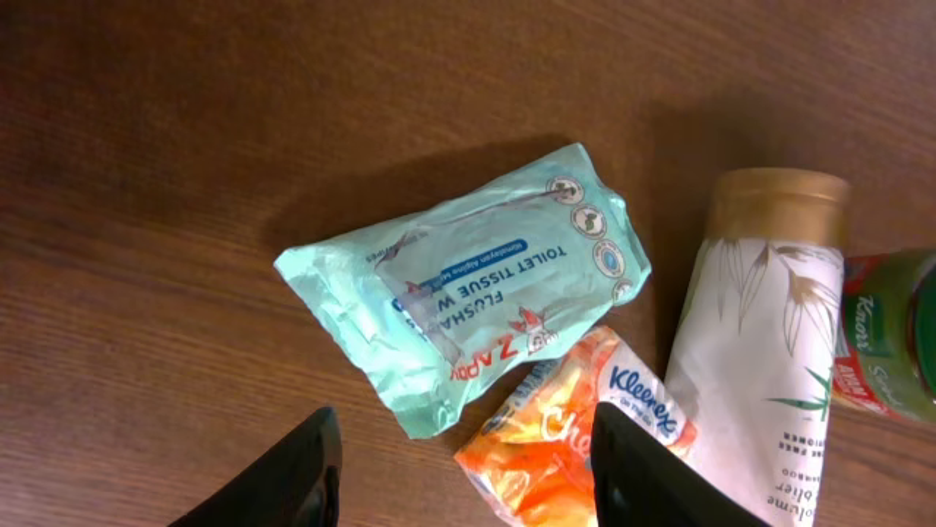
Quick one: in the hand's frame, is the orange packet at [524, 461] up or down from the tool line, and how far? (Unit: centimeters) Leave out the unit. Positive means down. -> 6.2
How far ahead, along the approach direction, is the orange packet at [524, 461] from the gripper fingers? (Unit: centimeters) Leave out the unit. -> 4.7
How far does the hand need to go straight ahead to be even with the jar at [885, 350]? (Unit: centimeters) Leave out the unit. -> 6.4
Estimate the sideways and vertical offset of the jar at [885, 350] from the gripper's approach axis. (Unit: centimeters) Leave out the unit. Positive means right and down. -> 14.7, 2.7
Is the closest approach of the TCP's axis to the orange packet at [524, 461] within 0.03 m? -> No
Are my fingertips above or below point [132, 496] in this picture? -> Above
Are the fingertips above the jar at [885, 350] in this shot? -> No
